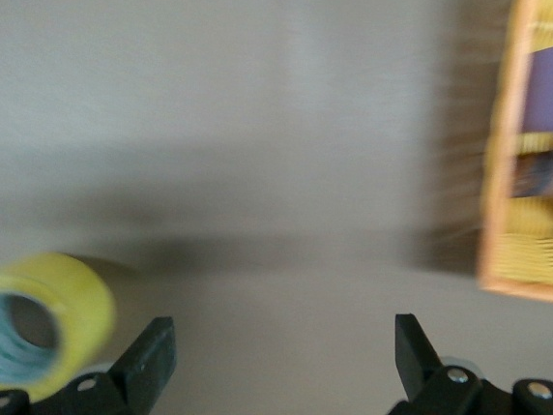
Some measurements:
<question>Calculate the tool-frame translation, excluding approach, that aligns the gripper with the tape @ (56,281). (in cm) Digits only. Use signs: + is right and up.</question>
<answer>-19.1, -3.3</answer>
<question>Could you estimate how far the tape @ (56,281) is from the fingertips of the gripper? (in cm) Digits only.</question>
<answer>23.4</answer>
